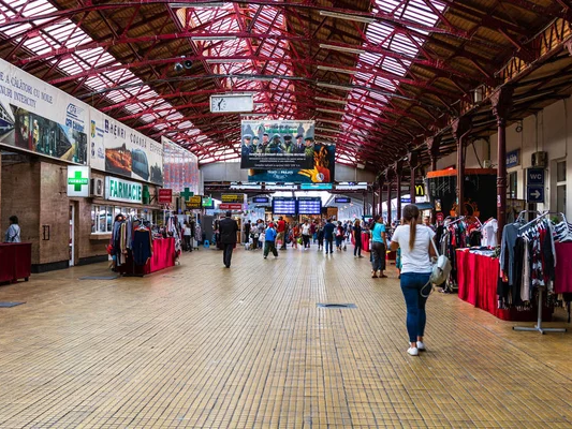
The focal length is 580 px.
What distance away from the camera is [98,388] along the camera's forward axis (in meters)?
4.81

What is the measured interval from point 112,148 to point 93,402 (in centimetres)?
1906

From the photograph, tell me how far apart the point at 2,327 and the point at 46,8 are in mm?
10595

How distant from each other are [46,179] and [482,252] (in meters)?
12.6

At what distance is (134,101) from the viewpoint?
23677 mm

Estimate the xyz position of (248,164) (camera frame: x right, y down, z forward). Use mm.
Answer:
(-1506, -1998, 23337)

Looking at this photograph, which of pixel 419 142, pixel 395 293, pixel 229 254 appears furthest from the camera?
pixel 419 142

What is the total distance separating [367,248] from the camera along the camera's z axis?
2955cm

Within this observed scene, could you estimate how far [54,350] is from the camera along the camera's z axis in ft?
20.5

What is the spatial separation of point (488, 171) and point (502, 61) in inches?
194

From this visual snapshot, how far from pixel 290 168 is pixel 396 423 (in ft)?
64.4

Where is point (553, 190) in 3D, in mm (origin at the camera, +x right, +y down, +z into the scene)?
(8830, -798, 19439)

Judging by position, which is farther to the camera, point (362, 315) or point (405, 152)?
point (405, 152)

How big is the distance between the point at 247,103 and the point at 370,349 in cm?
1320

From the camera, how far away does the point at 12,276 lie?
12825mm

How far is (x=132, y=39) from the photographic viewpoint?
1644 centimetres

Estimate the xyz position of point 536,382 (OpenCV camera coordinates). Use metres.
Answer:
(2.17, 1.46, 5.11)

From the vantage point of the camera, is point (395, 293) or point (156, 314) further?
point (395, 293)

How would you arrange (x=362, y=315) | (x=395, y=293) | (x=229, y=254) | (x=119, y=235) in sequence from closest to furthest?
1. (x=362, y=315)
2. (x=395, y=293)
3. (x=119, y=235)
4. (x=229, y=254)

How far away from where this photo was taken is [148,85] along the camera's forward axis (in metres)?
23.6

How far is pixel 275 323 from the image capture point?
8.07 meters

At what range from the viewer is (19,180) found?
1645 centimetres

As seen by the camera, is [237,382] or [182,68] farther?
[182,68]
